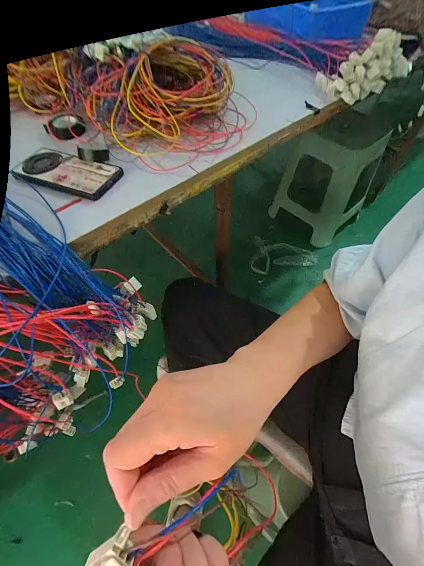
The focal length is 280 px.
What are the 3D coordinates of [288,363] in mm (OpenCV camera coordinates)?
(68, 71, 246)

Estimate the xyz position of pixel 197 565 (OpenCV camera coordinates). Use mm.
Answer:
(-9, 172, 168)

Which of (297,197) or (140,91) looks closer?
(140,91)

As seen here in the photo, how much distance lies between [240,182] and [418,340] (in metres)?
1.092

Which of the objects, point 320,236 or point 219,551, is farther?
point 320,236

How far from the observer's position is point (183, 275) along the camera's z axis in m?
1.057

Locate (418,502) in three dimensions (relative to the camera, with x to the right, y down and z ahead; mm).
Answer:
(152, 161, 203)

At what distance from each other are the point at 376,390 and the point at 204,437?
0.175 m

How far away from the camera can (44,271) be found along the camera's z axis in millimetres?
340

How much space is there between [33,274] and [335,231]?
4.358 ft

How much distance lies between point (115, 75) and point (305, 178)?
3.087ft

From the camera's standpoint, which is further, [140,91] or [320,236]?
[320,236]

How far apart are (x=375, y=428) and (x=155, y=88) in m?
0.555

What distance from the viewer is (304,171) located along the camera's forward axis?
1.178 m

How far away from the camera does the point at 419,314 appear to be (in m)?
0.227

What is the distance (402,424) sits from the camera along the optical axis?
0.726 feet

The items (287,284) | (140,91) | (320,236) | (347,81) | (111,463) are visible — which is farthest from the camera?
(320,236)

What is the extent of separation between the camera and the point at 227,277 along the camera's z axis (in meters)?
1.220

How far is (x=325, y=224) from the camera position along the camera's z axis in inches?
52.19

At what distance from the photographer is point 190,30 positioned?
782 millimetres

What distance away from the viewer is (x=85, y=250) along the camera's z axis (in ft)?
1.231

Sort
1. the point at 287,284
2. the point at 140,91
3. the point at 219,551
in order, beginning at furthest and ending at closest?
the point at 287,284 → the point at 140,91 → the point at 219,551

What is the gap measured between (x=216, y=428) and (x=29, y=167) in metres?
0.464
